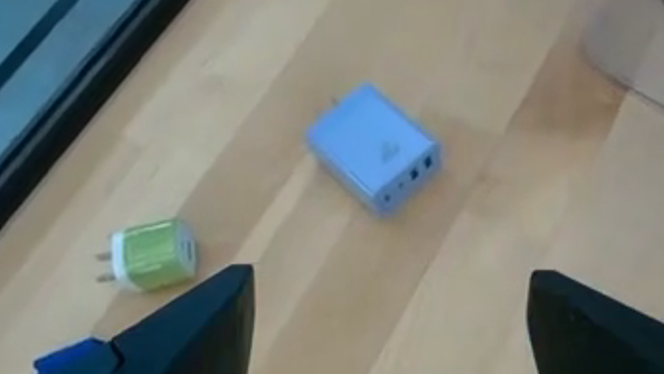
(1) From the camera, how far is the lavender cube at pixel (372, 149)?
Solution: Roughly 31.5 cm.
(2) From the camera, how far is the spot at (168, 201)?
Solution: Roughly 35.9 cm.
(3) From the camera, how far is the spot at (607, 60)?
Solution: Roughly 34.0 cm.
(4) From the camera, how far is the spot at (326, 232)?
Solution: Roughly 32.9 cm.
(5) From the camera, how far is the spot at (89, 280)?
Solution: Roughly 34.5 cm.
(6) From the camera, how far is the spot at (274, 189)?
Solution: Roughly 34.8 cm.
